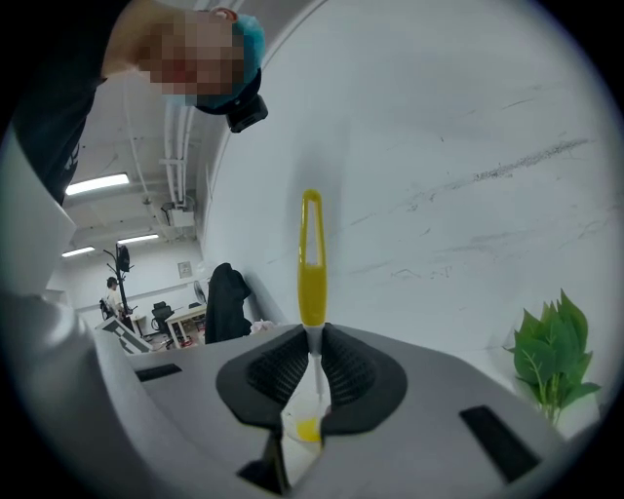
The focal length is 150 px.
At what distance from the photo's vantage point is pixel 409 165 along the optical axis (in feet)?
0.755

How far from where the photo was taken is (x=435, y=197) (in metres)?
0.211

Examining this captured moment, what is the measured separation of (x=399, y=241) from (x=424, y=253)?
2.17 inches

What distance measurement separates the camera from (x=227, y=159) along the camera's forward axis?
3.342 ft

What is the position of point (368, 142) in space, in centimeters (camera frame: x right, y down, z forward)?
(12.0, -23.9, 27.6)

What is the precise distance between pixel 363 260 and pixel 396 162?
22.6cm

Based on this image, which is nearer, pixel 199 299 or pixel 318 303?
pixel 318 303

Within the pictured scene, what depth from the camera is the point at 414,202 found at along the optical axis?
239 millimetres

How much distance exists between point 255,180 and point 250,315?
1067 mm

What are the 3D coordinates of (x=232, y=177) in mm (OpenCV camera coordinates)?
(-611, -537, 954)

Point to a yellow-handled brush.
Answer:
(310, 269)

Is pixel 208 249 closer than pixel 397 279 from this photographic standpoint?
No

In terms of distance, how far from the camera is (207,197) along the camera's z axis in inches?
78.97

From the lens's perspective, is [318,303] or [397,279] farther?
[397,279]

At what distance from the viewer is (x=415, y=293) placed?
0.852 feet

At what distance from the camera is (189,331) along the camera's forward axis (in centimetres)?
328.6

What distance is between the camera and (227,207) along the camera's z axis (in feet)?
3.702

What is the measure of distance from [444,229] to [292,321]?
64.2cm
